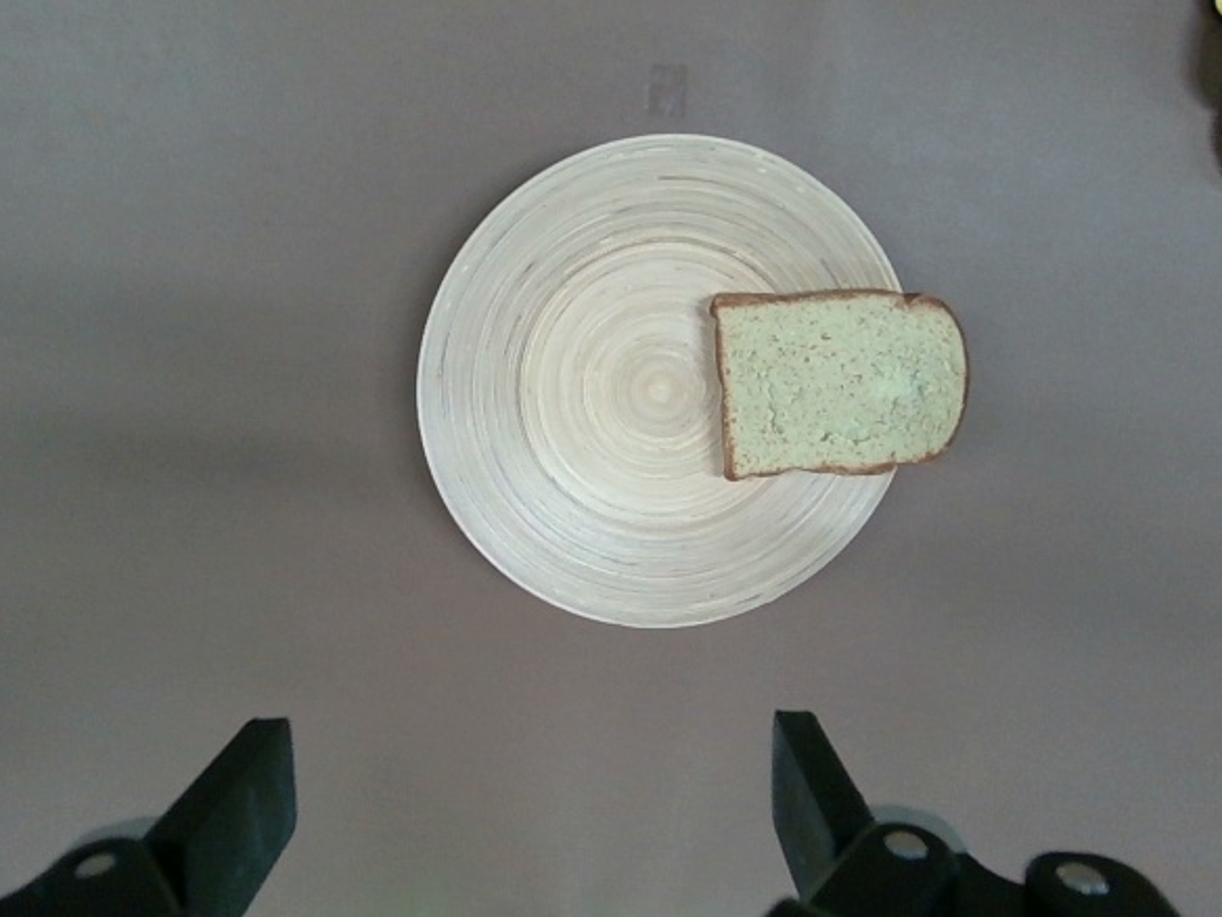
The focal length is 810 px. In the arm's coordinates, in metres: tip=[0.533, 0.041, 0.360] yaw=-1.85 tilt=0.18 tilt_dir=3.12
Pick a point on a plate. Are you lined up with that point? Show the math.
Plate: at (570, 394)
Spot straight below the gripper: (544, 378)
Error right in the picture ≈ 0.016 m
Error up in the picture ≈ -0.011 m
Picture right, in the arm's axes = (cos(yaw), sin(yaw)) = (cos(-1.85), sin(-1.85)) = (-0.276, -0.961)
Picture up, in the arm's axes = (-sin(yaw), cos(yaw)) = (0.961, -0.276)
Move = error right × picture right + error up × picture up = 0.016 × (-0.276, -0.961) + (-0.011) × (0.961, -0.276) = (-0.015, -0.012) m
Goal = tip + move = (0.533, 0.041) + (-0.015, -0.012) = (0.518, 0.029) m
Length of the move = √((-0.015)² + (-0.012)²) = 0.019 m
Lined up (within 0.02 m)? 0.019 < 0.02, so yes
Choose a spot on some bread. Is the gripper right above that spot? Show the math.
Bread: at (844, 382)
Spot straight below the gripper: (544, 378)
Error right in the picture ≈ 0.176 m
Error up in the picture ≈ -0.001 m
Picture right, in the arm's axes = (cos(yaw), sin(yaw)) = (cos(-1.85), sin(-1.85)) = (-0.276, -0.961)
Picture up, in the arm's axes = (-sin(yaw), cos(yaw)) = (0.961, -0.276)
Move = error right × picture right + error up × picture up = 0.176 × (-0.276, -0.961) + (-0.001) × (0.961, -0.276) = (-0.050, -0.169) m
Goal = tip + move = (0.533, 0.041) + (-0.050, -0.169) = (0.483, -0.128) m
Length of the move = √((-0.050)² + (-0.169)²) = 0.176 m
Lined up (within 0.02 m)? 0.176 ≥ 0.02, so no
